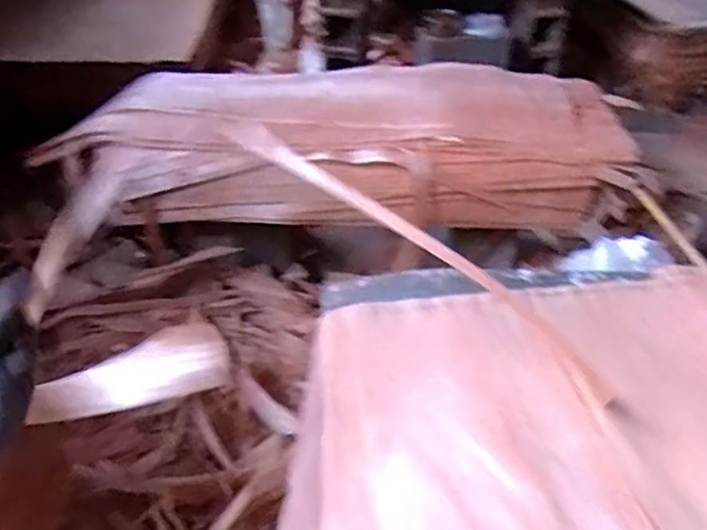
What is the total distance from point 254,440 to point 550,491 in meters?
1.055

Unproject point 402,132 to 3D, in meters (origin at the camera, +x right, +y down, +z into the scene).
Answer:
(0.139, -0.375, 1.720)

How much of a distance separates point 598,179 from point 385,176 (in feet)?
1.865

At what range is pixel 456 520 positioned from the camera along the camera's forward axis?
2.133 ft

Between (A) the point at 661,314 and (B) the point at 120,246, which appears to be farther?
(B) the point at 120,246

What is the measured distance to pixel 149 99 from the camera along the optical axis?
1.689 meters

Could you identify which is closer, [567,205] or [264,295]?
[567,205]

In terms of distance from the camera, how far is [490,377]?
795 millimetres

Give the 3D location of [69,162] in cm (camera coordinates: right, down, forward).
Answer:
(-80.0, -28.8, 170.4)

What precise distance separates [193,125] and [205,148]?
0.314 ft

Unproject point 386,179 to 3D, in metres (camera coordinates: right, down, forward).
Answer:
(0.089, -0.231, 1.632)

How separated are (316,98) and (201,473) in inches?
42.56

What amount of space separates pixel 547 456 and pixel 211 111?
134.1 centimetres

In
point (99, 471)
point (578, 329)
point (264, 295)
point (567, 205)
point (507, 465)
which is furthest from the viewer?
point (264, 295)

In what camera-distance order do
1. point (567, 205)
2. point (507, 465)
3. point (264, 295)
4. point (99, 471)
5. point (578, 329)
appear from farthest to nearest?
point (264, 295) > point (567, 205) > point (99, 471) > point (578, 329) > point (507, 465)

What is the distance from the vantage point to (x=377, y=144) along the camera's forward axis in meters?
1.676

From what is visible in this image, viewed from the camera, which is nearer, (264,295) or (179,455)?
(179,455)

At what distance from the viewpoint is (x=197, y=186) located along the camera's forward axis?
168.0 centimetres

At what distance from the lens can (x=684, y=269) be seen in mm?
987

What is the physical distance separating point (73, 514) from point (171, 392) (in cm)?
85.6

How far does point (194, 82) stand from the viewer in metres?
1.776

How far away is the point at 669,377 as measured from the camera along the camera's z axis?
2.580ft

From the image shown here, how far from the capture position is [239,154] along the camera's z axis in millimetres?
1610
